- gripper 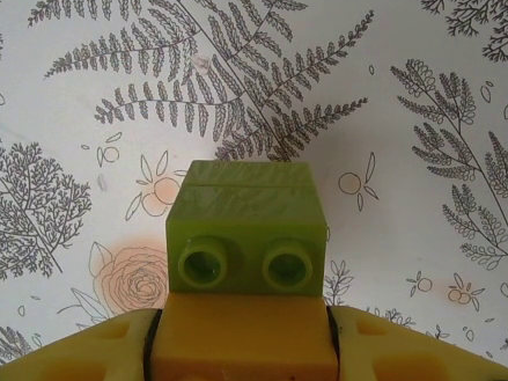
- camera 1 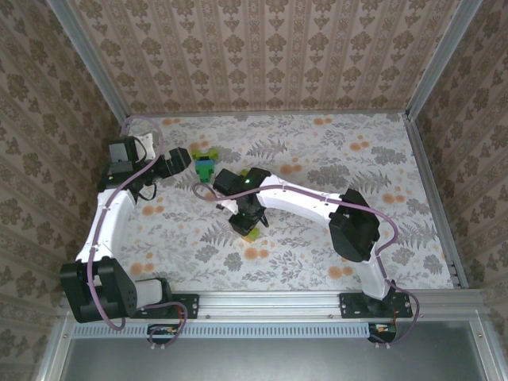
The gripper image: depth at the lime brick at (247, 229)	4 in
